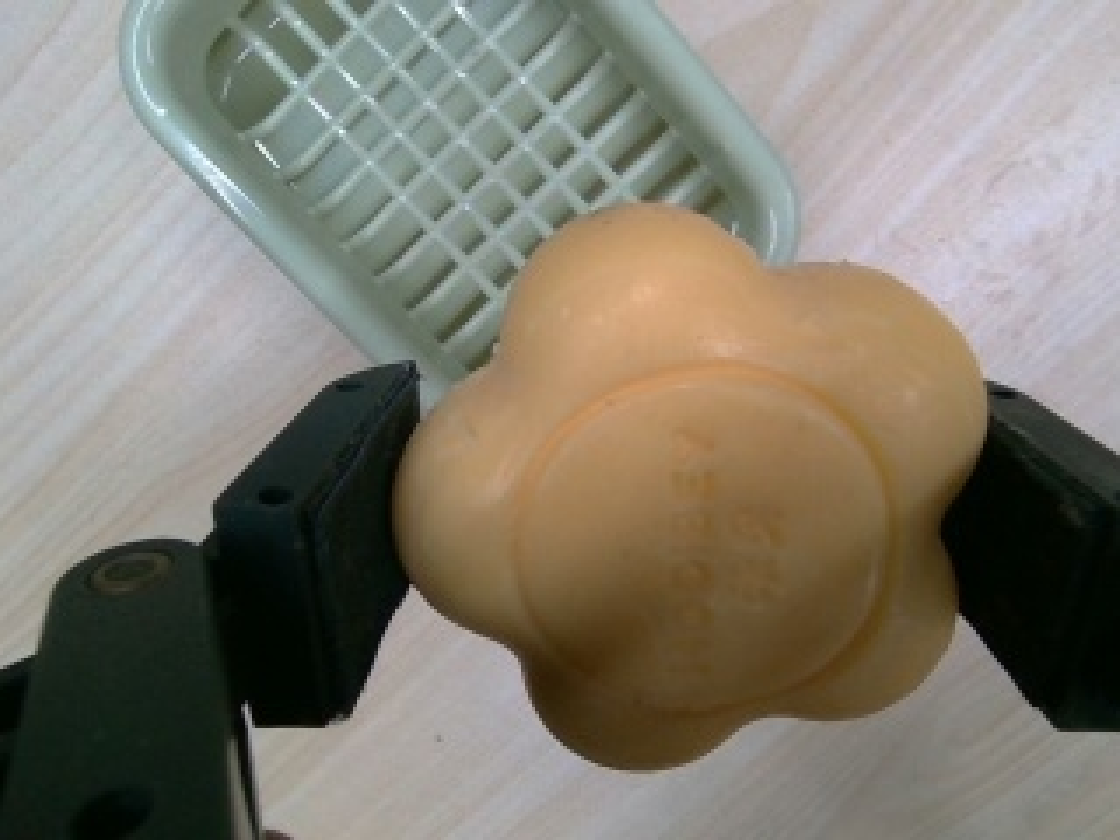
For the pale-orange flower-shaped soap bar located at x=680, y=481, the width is 6 cm.
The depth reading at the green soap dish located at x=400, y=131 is 16 cm.
